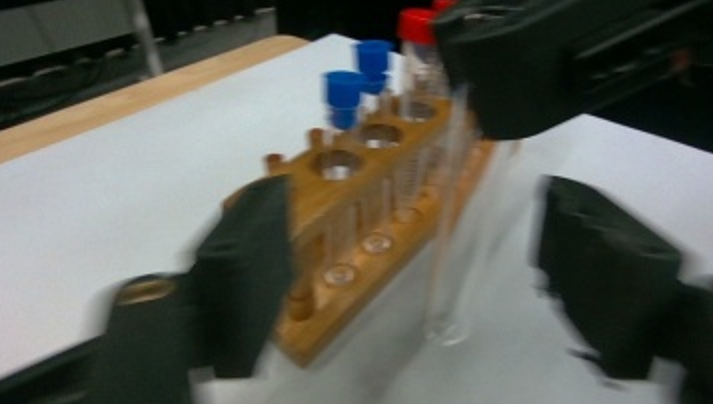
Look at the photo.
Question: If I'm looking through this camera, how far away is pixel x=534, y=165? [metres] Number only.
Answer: 0.330

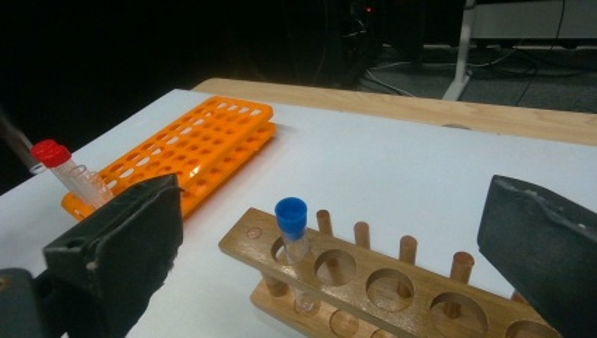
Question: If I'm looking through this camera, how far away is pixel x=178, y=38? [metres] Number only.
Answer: 1.389

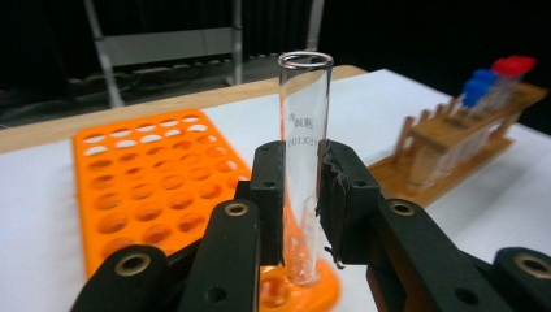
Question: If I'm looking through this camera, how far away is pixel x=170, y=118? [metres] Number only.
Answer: 0.294

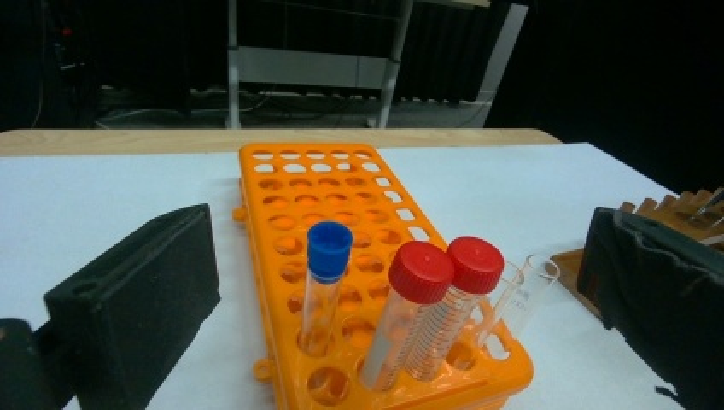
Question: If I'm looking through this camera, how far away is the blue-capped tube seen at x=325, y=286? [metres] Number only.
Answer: 0.139

